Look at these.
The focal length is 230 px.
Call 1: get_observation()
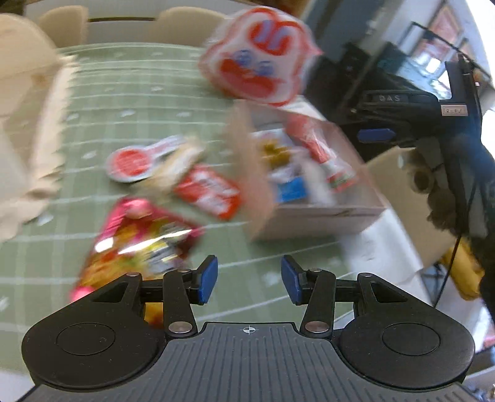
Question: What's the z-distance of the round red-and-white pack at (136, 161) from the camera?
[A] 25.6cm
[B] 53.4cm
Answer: A

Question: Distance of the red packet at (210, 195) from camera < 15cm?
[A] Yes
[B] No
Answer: B

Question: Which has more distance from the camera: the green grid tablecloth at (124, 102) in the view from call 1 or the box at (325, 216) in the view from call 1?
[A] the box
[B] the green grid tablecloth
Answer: B

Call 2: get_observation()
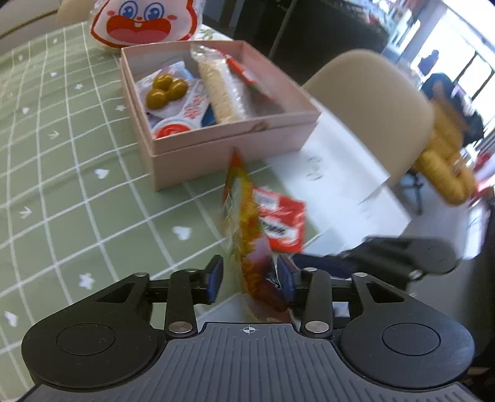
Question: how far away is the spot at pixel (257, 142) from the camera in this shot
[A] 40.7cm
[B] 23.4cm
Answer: B

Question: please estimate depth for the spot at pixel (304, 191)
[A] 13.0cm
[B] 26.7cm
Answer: B

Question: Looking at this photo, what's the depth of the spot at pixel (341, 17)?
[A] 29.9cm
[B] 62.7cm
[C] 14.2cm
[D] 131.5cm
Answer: D

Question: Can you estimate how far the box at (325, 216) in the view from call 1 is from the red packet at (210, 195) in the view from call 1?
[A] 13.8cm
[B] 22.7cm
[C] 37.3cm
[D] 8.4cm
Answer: A

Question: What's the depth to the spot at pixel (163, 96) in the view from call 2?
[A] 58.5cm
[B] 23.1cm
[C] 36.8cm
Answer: B

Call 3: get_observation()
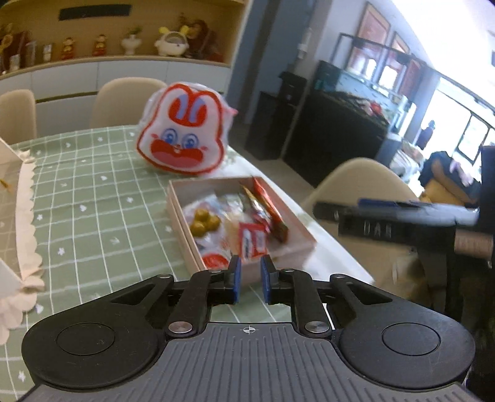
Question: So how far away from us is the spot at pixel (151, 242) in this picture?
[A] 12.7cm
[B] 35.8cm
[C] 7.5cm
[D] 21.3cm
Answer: B

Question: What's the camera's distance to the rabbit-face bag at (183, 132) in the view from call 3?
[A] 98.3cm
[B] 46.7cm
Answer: B

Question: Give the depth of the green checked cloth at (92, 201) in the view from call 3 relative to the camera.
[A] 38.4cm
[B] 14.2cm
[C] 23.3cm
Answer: A

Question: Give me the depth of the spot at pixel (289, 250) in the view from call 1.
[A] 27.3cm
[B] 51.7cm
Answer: A

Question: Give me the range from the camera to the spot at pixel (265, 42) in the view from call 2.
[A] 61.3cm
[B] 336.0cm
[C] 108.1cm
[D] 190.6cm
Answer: D

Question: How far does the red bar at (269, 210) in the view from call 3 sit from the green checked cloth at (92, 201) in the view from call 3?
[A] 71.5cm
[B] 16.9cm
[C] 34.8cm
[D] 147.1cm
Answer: C

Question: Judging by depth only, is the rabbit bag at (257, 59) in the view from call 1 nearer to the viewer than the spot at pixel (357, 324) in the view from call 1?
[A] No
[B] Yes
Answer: A

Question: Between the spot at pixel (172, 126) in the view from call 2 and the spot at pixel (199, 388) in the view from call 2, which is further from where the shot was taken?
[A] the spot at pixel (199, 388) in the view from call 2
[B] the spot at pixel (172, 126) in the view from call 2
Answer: B

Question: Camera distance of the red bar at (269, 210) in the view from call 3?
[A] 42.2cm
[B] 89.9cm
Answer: A

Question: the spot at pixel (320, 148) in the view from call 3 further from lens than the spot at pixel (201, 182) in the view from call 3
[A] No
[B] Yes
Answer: B

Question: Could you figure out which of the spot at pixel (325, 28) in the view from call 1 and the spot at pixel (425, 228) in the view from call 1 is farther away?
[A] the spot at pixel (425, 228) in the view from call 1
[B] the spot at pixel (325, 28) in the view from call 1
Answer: B

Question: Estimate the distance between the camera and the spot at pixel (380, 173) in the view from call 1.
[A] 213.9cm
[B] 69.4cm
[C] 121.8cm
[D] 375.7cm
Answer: B

